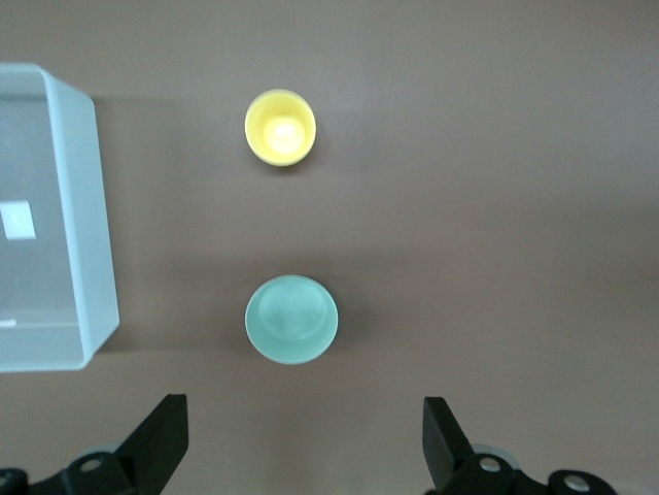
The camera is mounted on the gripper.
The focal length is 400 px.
Gripper-frame vertical error to the yellow cup in metres?
=> Target offset 0.194m up.
State the distance between the gripper fingertips and the pale mint-green bowl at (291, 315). Measure in metres.
=> 0.403m away.
How much further along its pointing direction must the tool tip go to reach the level of the yellow cup in metres?
=> The yellow cup: 0.359m.
Does the yellow cup appear on the left or right relative to the tool tip?
=> Left, as far as I can tell.
